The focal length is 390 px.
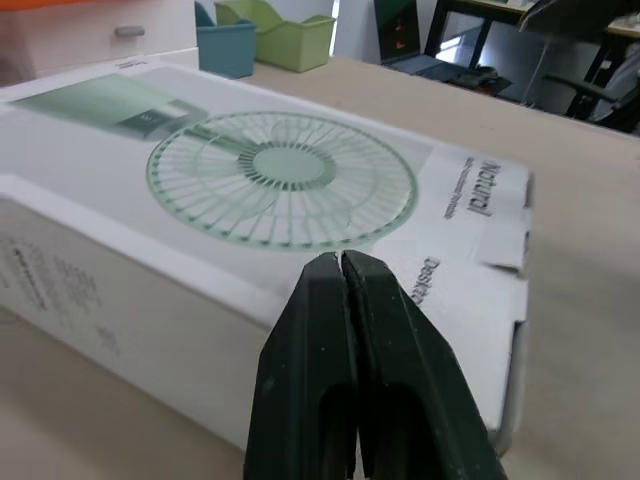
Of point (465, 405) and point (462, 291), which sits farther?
point (462, 291)

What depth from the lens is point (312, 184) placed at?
0.16 m

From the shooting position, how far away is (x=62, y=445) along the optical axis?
148 mm

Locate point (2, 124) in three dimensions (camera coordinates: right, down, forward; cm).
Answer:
(-13.8, -5.2, 16.7)

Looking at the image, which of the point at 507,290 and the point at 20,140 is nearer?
the point at 507,290

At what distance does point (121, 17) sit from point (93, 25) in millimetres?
28

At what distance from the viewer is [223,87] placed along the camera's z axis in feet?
0.77

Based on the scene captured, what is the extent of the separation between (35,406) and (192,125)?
138 mm

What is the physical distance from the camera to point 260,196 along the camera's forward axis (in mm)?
149

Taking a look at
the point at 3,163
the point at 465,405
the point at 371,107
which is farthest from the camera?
the point at 371,107

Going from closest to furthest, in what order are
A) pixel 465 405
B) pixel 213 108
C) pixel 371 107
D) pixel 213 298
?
pixel 465 405
pixel 213 298
pixel 213 108
pixel 371 107

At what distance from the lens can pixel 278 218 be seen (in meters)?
0.14

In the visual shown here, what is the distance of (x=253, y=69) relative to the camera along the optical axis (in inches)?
20.88

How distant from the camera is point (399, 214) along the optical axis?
151mm

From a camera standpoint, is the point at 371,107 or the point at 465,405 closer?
the point at 465,405

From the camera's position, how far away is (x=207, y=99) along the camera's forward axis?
216 mm

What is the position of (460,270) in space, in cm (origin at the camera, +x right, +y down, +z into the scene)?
(4.6, 0.9, 13.0)

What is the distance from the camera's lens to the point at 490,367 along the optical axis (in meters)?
0.10

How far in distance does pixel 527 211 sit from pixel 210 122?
0.15m

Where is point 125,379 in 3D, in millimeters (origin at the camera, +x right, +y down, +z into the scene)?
(-86, 60, 171)

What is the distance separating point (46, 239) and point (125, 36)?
0.972 ft

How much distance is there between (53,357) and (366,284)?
16.9 cm
